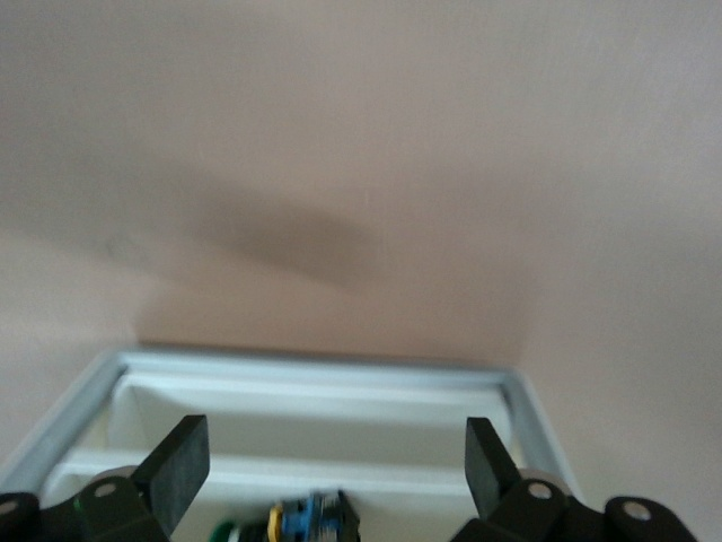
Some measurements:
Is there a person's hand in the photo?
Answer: No, none is visible.
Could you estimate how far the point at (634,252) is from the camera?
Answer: 25.1 cm
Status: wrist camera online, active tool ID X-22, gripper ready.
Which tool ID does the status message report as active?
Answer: The active tool ID is X-22.
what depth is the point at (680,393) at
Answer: 30.0 cm
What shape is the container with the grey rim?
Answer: It looks rectangular with rounded corners.
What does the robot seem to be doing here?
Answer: It seems to be reaching toward or placing small items in a container.
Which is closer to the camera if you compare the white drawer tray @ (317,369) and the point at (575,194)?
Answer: the point at (575,194)
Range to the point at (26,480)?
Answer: 21.3 cm
